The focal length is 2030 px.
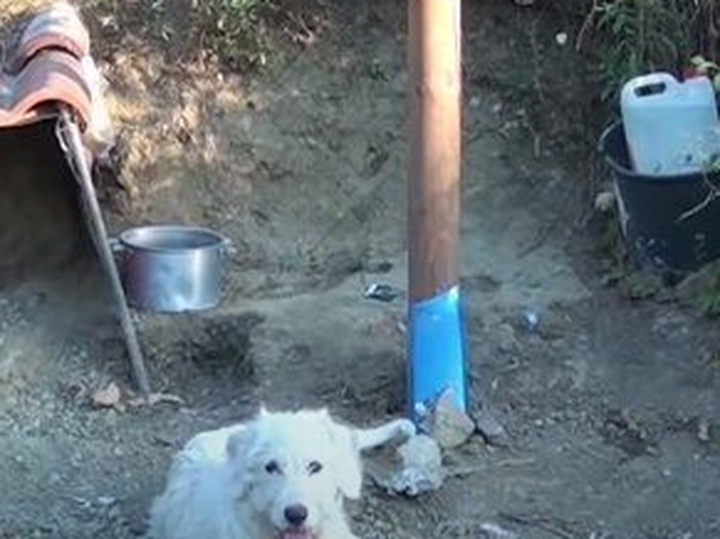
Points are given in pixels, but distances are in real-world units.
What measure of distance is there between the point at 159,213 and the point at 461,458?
6.20 feet

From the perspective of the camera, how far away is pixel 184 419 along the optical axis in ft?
21.8

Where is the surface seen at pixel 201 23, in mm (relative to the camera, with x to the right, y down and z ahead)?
(-623, -969, 7963)

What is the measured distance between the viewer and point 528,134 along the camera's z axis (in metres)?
7.99

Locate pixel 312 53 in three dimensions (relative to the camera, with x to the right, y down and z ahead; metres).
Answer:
(-0.19, -0.87, 8.11)

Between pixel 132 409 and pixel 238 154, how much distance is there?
5.02ft

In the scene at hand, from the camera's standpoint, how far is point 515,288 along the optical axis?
7.38 m

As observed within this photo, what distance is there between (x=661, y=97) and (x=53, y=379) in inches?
90.3

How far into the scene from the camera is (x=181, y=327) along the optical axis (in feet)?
23.0

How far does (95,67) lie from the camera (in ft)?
24.8

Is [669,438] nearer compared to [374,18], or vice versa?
[669,438]

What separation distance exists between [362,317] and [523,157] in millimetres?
1240

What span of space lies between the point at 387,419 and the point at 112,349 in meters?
1.02

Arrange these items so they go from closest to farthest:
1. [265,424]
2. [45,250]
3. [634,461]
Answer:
1. [265,424]
2. [634,461]
3. [45,250]

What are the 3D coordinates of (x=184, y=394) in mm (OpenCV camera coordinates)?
(-592, 421, 6839)

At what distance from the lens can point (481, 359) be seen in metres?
6.89

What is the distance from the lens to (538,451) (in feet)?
21.1

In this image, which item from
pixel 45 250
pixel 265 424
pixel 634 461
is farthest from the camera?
pixel 45 250

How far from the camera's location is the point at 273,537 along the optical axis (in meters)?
5.25

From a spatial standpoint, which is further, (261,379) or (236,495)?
(261,379)

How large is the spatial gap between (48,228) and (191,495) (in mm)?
2216

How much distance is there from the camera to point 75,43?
7164 millimetres

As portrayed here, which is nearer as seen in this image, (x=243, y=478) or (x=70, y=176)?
(x=243, y=478)
